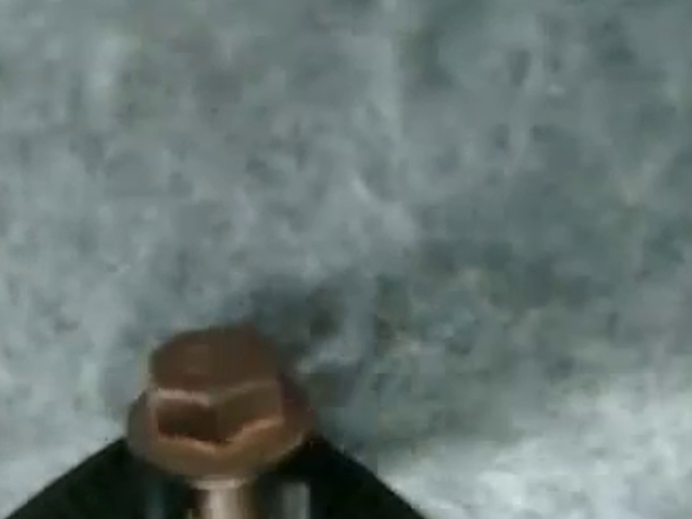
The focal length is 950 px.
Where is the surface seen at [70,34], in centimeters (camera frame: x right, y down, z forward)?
(-2.8, -2.3, 9.5)

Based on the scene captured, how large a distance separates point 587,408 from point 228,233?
47 millimetres

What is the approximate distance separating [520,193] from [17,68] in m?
0.054

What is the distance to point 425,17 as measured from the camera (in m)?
0.096

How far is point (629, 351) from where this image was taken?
0.367 feet

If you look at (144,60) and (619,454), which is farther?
(619,454)

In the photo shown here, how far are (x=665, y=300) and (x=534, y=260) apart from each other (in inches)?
0.61

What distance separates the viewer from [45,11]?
0.308 ft

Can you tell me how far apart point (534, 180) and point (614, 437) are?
0.113ft

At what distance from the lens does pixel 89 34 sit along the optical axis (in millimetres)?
95

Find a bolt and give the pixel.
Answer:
(218, 395)

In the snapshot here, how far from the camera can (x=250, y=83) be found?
9.7cm

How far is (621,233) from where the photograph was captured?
0.349ft

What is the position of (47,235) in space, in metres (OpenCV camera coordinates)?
(-0.033, -0.003, 0.103)

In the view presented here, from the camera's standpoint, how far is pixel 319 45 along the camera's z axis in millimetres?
96

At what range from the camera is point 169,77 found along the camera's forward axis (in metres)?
0.097

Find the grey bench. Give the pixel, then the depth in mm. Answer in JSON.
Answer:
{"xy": [581, 83], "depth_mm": 99}
